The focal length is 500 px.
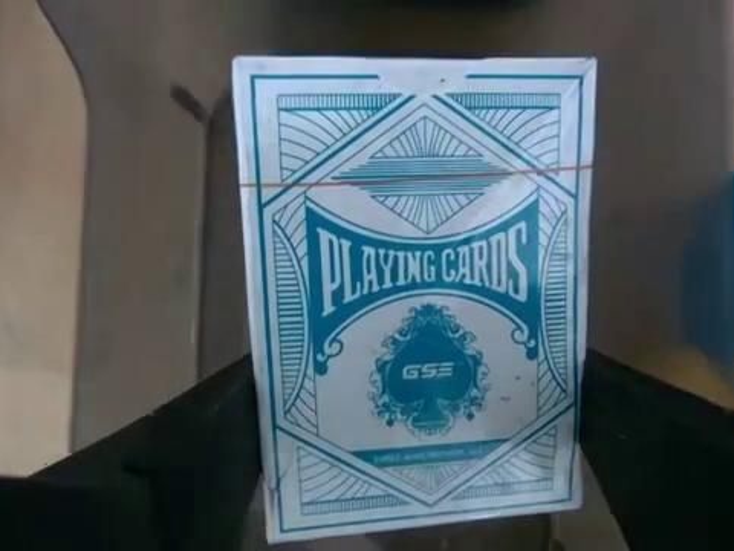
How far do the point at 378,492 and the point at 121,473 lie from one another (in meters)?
0.050

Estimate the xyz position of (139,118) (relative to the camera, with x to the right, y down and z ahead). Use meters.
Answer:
(-0.083, -0.057, 0.181)

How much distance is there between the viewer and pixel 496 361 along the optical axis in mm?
91

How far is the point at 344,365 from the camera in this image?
89 millimetres

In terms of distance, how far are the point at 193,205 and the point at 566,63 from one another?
13.3 cm

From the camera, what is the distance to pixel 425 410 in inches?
3.60

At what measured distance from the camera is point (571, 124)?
0.284 ft

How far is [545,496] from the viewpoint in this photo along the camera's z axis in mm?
96

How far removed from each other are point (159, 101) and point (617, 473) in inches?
7.16

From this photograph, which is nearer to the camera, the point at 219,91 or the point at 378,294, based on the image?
the point at 378,294

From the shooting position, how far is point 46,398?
17.5cm

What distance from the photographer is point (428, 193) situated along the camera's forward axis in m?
0.086

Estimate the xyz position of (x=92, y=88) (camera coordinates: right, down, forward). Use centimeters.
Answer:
(-10.2, -7.0, 18.3)

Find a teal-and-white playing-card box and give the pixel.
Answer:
(415, 291)

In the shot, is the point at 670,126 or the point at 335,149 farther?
the point at 670,126

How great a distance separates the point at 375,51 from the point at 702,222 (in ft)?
0.411

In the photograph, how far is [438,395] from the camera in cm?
9.1
